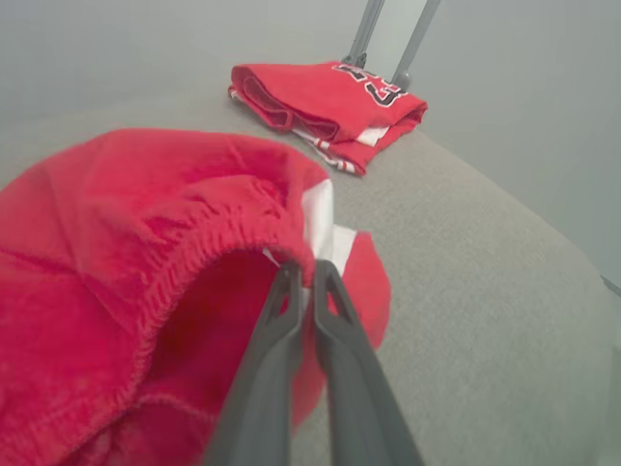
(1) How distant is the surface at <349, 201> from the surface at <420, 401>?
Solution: That's roughly 6.4 inches.
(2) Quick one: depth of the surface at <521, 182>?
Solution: It's roughly 32.9 inches from the lens.
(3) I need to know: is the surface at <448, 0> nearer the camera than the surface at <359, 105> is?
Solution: Nope.
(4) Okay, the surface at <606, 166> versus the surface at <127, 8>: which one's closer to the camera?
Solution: It's the surface at <127, 8>.
